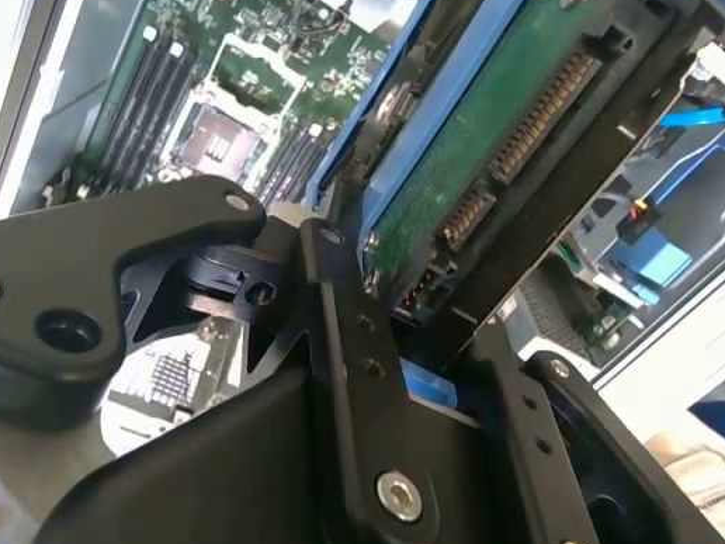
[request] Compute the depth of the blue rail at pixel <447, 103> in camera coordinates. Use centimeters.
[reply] 11.3 cm
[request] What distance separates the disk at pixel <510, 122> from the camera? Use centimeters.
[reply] 9.4 cm
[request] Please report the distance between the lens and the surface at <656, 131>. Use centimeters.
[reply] 35.0 cm
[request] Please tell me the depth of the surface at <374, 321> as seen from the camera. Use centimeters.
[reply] 9.2 cm
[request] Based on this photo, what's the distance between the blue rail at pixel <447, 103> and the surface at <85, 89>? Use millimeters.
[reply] 347 mm
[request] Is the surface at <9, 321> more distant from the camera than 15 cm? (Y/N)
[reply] N
